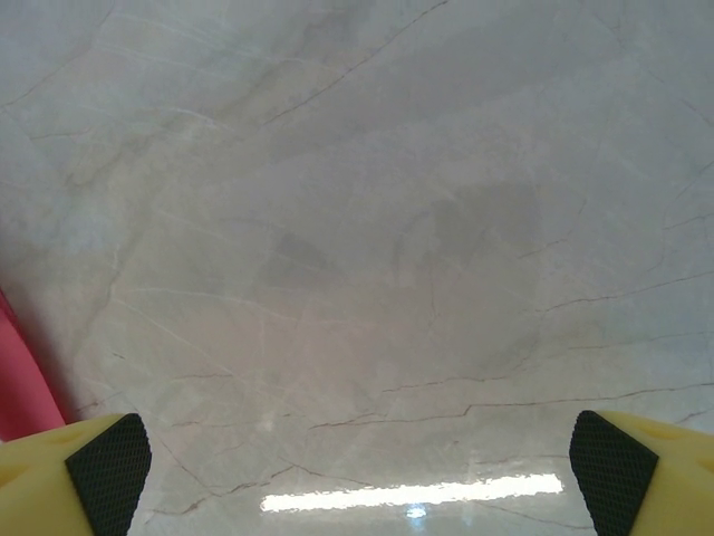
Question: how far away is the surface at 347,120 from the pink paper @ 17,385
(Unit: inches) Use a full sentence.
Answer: The estimated distance from the surface at 347,120 to the pink paper @ 17,385 is 6.5 inches.

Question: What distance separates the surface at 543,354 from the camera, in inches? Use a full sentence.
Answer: The surface at 543,354 lies at roughly 4.7 inches from the camera.

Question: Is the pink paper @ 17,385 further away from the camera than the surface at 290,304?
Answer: Yes

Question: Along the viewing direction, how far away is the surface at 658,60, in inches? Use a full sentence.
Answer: Seen from the camera, the surface at 658,60 lies at a depth of 4.2 inches.

